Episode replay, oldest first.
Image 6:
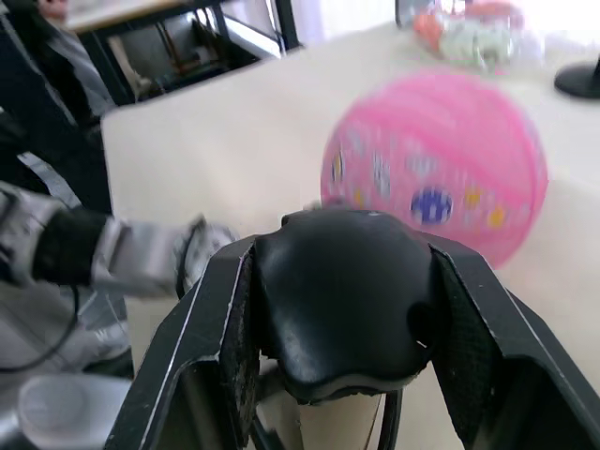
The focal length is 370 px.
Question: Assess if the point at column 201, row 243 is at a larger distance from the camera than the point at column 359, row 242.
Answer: yes

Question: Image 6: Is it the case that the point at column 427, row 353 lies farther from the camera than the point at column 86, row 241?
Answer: no

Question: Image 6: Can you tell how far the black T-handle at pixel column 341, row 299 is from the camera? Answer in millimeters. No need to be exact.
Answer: 69 mm

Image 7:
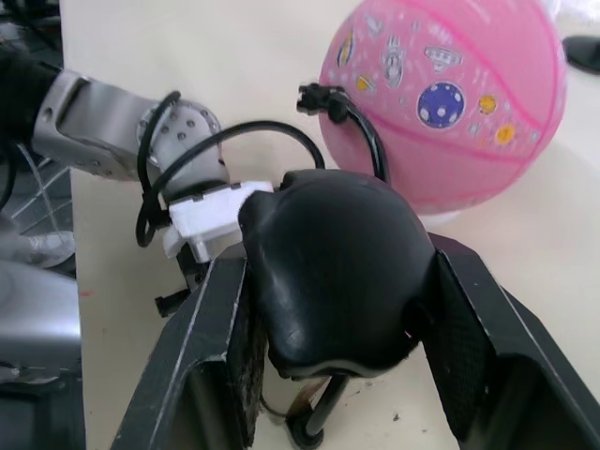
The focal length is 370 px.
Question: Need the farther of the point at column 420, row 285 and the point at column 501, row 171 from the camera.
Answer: the point at column 501, row 171

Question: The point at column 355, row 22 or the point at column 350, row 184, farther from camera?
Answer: the point at column 355, row 22

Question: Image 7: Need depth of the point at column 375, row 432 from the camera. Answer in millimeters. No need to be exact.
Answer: 214 mm

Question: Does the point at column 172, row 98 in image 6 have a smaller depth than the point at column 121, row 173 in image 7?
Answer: no

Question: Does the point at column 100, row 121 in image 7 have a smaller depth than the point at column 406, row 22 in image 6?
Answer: yes

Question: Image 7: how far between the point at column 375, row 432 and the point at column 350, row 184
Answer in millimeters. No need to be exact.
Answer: 191 mm

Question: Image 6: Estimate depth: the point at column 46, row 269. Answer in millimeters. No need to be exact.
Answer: 268 mm

